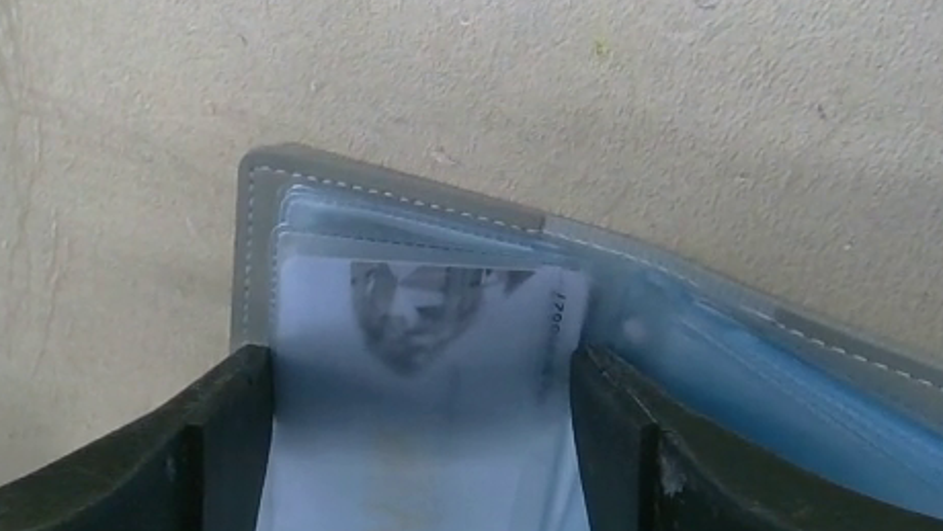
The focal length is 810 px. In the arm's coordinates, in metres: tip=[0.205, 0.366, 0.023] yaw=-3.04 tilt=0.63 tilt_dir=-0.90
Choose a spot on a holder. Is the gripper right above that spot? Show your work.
Holder: pixel (253, 247)
Going straight down, the gripper lands at: (423, 363)
Offset right in the picture: about -0.044 m
Offset up in the picture: about 0.014 m
Picture right, in the arm's axes = (cos(yaw), sin(yaw)) = (cos(-3.04), sin(-3.04)) = (-0.995, -0.101)
Picture up, in the arm's axes = (-sin(yaw), cos(yaw)) = (0.101, -0.995)
Move = offset right * picture right + offset up * picture up = -0.044 * (-0.995, -0.101) + 0.014 * (0.101, -0.995) = (0.045, -0.009) m
New position = tip + move = (0.205, 0.366) + (0.045, -0.009) = (0.250, 0.357) m
Distance to move = sqrt(0.045^2 + (-0.009)^2) = 0.046 m
Lined up (within 0.02 m)? 0.046 >= 0.02, so no
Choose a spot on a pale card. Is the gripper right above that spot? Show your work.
Pale card: pixel (417, 472)
Going straight down, the gripper lands at: (423, 363)
Offset right in the picture: about -0.002 m
Offset up in the picture: about -0.025 m
Picture right, in the arm's axes = (cos(yaw), sin(yaw)) = (cos(-3.04), sin(-3.04)) = (-0.995, -0.101)
Picture up, in the arm's axes = (-sin(yaw), cos(yaw)) = (0.101, -0.995)
Move = offset right * picture right + offset up * picture up = -0.002 * (-0.995, -0.101) + (-0.025) * (0.101, -0.995) = (-0.001, 0.025) m
New position = tip + move = (0.205, 0.366) + (-0.001, 0.025) = (0.204, 0.391) m
Distance to move = sqrt((-0.001)^2 + 0.025^2) = 0.025 m
Lined up (within 0.02 m)? 0.025 >= 0.02, so no
